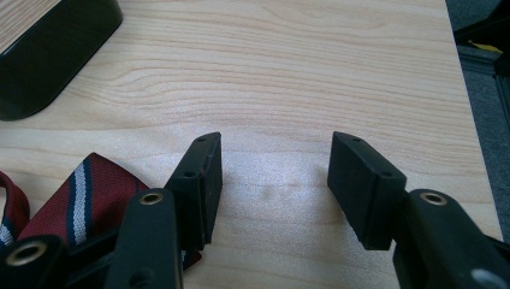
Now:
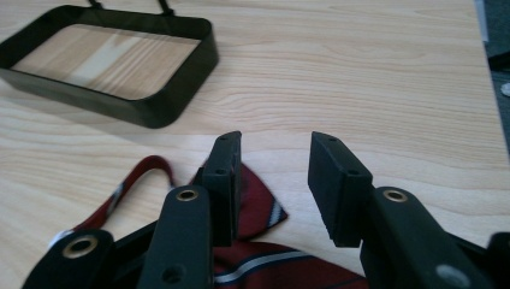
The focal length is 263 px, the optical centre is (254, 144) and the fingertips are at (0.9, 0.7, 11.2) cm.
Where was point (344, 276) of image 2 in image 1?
out of view
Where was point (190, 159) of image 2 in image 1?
[61, 169]
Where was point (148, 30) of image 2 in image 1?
out of view
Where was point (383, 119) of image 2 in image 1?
[335, 108]
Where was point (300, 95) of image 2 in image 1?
[229, 73]
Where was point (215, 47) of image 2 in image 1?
[117, 3]
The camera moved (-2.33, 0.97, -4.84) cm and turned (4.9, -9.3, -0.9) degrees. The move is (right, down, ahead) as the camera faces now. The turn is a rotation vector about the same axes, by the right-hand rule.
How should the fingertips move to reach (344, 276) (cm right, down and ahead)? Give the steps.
In image 1: out of view, so can't triangulate
Depth ≈ 10.6 cm
Right of the camera = (x − centre x) × depth ÷ focal length = (344 − 254) × 10.6 ÷ 263 = 3.6 cm
Down from the camera = (y − centre y) × depth ÷ focal length = (276 − 144) × 10.6 ÷ 263 = 5.3 cm
Offset = (right, down, depth) − fingertips = (3.6, 5.3, 10.6) − (0.9, 0.7, 11.2) = (2.7, 4.6, -0.6) cm
Would the fingertips close on that exact spot? no
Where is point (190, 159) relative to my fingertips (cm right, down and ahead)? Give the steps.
In image 1: (61, 169)
Lens distortion: small
Corrected for the turn = (61, 169) rotated by (-4.9, 9.3, 0.9) degrees = (118, 186)
Parallax in x = 118 − 190 = -72 px
Pixels from centre = 118 − 254 = -136 px
Depth = (focal length × move right − pixels from centre × move ahead) ÷ parallax = (263 × (-2.33) − (-136) × (-4.84)) ÷ (-72) = (-612.79 − 658.24) ÷ (-72) = -1271.03 ÷ (-72) = 17.7 cm
Right of the camera = (x − centre x) × depth ÷ focal length = (190 − 254) × 17.7 ÷ 263 = -4.3 cm
Down from the camera = (y − centre y) × depth ÷ focal length = (159 − 144) × 17.7 ÷ 263 = 1.0 cm
Offset = (right, down, depth) − fingertips = (-4.3, 1.0, 17.7) − (0.9, 0.7, 11.2) = (-5.2, 0.3, 6.5) cm
Would the fingertips close on that exact spot? no
